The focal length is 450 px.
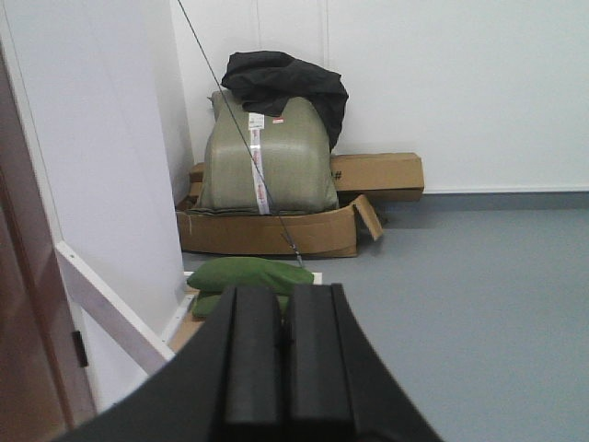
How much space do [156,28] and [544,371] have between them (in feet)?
6.947

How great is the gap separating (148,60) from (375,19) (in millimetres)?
1252

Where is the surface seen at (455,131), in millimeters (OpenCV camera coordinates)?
(899, -364, 2404)

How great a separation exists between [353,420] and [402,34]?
2420 millimetres

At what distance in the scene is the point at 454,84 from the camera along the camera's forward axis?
91.15 inches

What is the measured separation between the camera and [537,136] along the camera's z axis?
7.723 ft

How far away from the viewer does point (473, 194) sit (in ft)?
8.239

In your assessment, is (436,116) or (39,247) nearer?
(39,247)

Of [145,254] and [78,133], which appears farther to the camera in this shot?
[145,254]

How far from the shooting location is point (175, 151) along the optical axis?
2.395 meters

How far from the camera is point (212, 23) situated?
93.84 inches

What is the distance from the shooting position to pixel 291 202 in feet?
6.579

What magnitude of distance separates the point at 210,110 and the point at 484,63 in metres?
1.446

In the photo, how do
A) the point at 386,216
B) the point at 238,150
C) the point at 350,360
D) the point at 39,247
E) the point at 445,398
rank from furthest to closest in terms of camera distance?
the point at 386,216 → the point at 238,150 → the point at 445,398 → the point at 39,247 → the point at 350,360

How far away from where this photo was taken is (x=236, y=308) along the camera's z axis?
0.363ft

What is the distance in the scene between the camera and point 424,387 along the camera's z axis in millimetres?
1342

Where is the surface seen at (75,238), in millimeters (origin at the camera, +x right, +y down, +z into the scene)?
(-502, 93, 1095)
